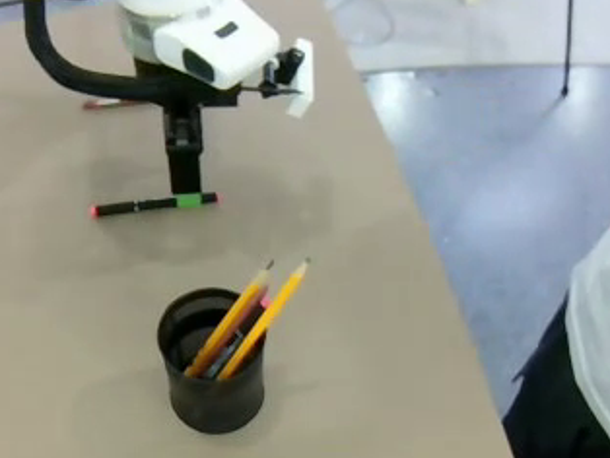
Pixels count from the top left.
1. Report the depth value at point (x=527, y=313). Tell me briefly.
It's 1824 millimeters away.
2. What's the 3D distance point (x=298, y=210) to point (x=527, y=313)? Tell me briefly.
About 1271 millimeters apart.
3. From this vantage point, how far off is point (x=298, y=210)? Tell me briefly.
Close to 733 millimeters.
4. Find the depth of point (x=154, y=63). Tell me briefly.
Roughly 567 millimeters from the viewpoint.
5. Point (x=12, y=278) vs point (x=504, y=383): is the first one farther from the camera? Reply YES or NO.
NO
6. farther from camera: point (x=92, y=391) or point (x=103, y=18)? Tell me briefly.
Point (x=103, y=18), I'd say.
7. Distance of point (x=154, y=63) relative to point (x=103, y=18)? Tell me briefly.
Approximately 444 millimeters.
